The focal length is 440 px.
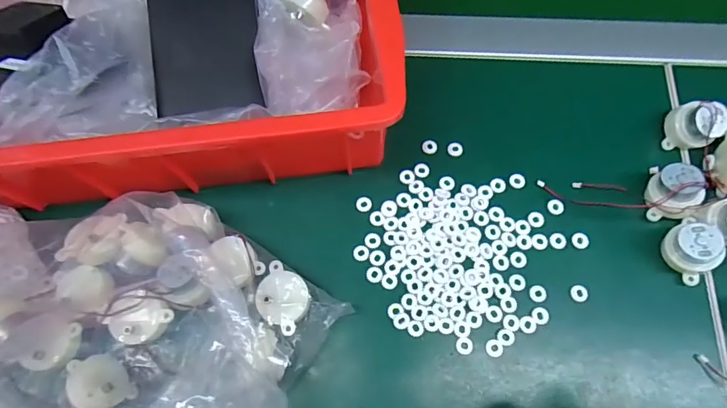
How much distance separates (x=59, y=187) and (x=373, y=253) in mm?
222

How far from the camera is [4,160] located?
253 millimetres

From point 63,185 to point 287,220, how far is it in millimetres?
155

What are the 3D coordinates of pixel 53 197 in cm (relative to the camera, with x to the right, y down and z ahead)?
(-21.9, -0.4, 31.3)

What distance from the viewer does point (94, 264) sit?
27.9cm

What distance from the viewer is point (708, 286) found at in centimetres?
29.0

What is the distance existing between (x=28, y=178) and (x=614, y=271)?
0.397 meters

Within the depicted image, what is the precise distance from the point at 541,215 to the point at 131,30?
0.304 m

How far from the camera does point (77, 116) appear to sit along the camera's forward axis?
0.263 m

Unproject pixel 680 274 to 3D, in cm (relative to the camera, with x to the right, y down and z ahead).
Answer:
(20.8, 4.6, 29.1)

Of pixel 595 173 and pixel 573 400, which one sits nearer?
pixel 573 400

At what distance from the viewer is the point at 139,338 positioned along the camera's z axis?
264 mm

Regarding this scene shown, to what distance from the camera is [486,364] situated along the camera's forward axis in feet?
0.912

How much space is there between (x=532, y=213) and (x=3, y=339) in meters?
0.330

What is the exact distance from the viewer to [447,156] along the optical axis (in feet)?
1.067

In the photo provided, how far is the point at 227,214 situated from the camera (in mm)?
315

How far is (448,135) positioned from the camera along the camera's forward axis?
0.329m

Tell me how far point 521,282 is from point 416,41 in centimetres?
20.2

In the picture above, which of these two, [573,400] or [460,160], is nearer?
[573,400]

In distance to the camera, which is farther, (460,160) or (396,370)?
(460,160)

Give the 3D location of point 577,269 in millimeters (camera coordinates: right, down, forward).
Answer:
(143, 43, 296)
